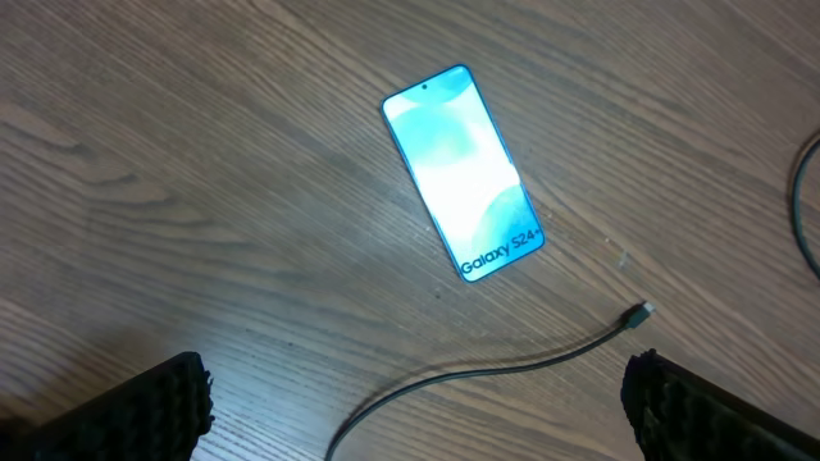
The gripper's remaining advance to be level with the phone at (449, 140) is 24 cm.
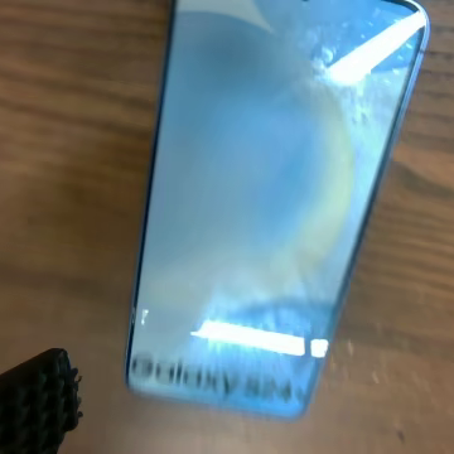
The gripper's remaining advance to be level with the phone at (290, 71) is 6 cm.
